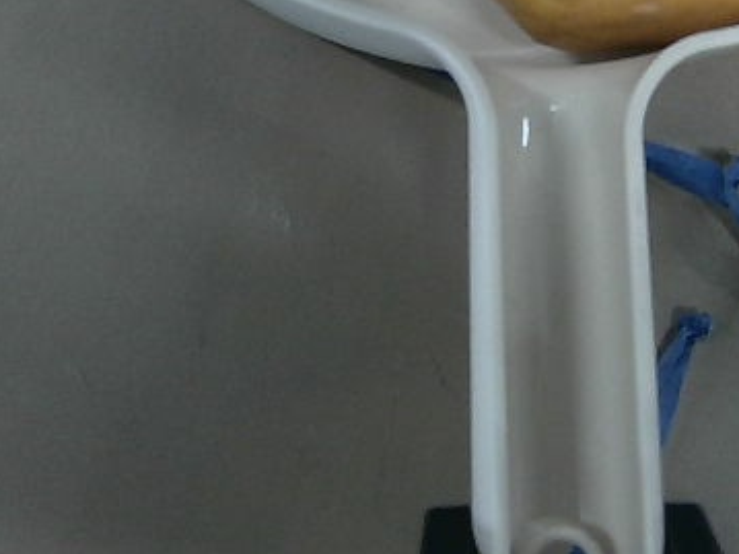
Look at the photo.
Determine whether the spot at pixel (484, 246) is positioned at a distance of less than 200 mm from the camera. Return JSON.
Answer:
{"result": true}
How far does the camera sit from the spot at pixel (727, 62)? Measure in mm. Return JSON.
Answer:
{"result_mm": 224}
Give me the depth of the spot at pixel (303, 452). Measure in mm. Return JSON.
Answer:
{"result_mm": 225}
The spot at pixel (36, 499) or the spot at pixel (610, 466): which one is farther away from the camera? Return JSON.
Answer:
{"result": "spot at pixel (36, 499)"}
